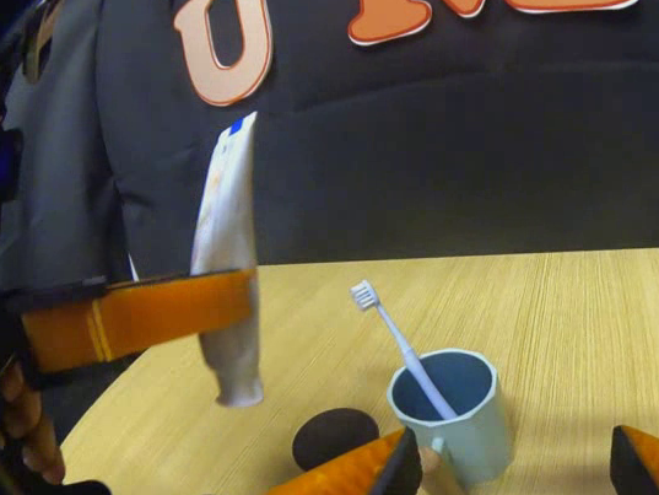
Would you say the wooden handle seen at x=443, y=477 lies more than 8 centimeters from where the camera is?
Answer:
Yes.
Would you say the dark round coaster seen at x=334, y=435 lies more than 20 centimeters from where the camera is?
Answer:
Yes.
Would you say the spot at pixel x=345, y=90 lies more than 20 centimeters from where the camera is?
Answer:
Yes.
Would you say the spot at pixel x=400, y=251 lies more than 30 centimeters from where the camera is?
Answer:
Yes.
Would you say the spot at pixel x=247, y=69 lies more than 30 centimeters from where the camera is?
Answer:
Yes.
Would you say the spot at pixel x=428, y=218 lies more than 100 centimeters from where the camera is?
Answer:
No.
Check whether the distance from the camera to the spot at pixel x=438, y=253 is below 100 centimeters.
Answer:
Yes.
How far from the camera would you say the spot at pixel x=378, y=138 is? (Unit: centimetres) No need to be exact. Digits only.
Answer:
52
